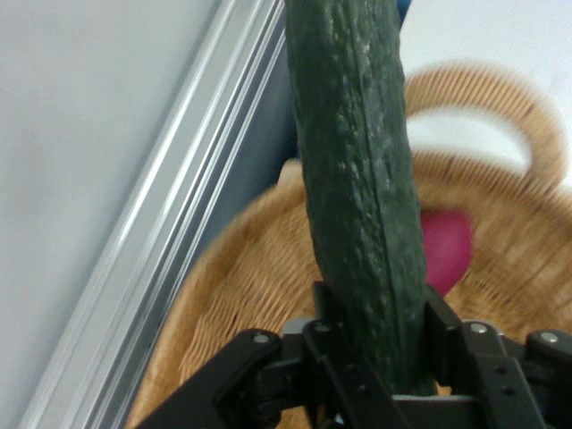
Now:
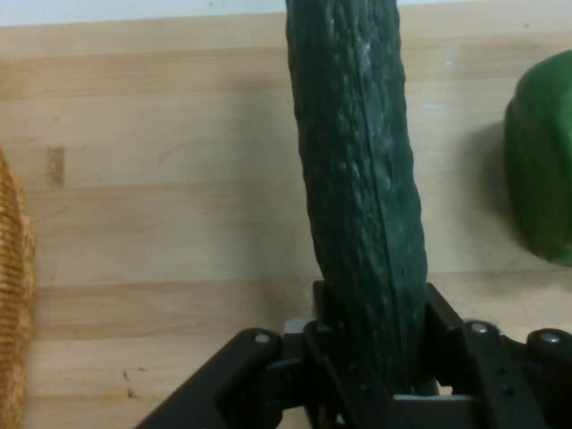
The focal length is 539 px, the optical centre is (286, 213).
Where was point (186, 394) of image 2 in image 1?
on the gripper
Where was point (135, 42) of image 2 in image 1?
out of view
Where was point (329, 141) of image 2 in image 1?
moved
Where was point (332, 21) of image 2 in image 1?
moved
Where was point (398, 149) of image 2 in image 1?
moved
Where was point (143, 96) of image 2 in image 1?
out of view
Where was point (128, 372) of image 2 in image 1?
out of view
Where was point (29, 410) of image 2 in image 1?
out of view
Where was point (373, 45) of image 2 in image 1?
moved
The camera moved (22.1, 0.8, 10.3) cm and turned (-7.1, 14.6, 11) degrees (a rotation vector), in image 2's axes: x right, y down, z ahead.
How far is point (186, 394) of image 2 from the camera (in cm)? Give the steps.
Match in image 1: it moves with the camera, so can't triangulate
Estimated depth ≈ 10.8 cm
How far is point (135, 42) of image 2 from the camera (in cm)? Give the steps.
Match in image 1: out of view, so can't triangulate
Estimated depth ≈ 28.1 cm
